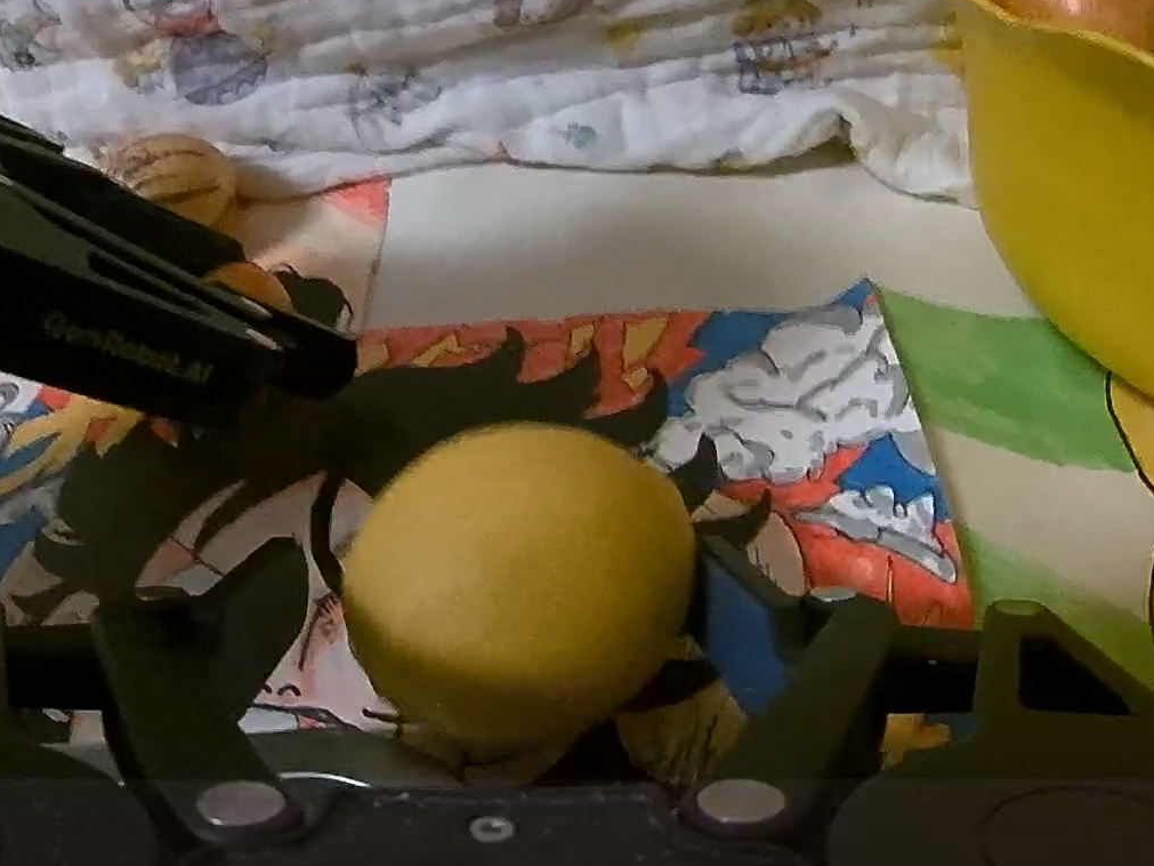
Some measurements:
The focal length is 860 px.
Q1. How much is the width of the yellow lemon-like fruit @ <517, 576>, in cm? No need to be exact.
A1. 5 centimeters

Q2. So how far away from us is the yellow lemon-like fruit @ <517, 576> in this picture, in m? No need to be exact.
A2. 0.12 meters

